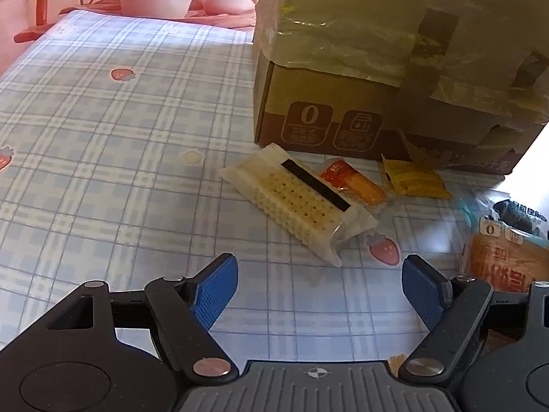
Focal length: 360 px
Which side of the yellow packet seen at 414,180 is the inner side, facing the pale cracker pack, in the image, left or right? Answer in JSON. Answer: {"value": "left"}
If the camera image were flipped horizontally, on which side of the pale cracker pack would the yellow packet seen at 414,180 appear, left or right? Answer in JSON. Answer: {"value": "left"}
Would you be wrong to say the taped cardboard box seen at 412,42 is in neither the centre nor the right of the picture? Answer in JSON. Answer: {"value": "yes"}
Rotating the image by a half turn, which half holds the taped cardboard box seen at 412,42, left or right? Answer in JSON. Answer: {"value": "left"}
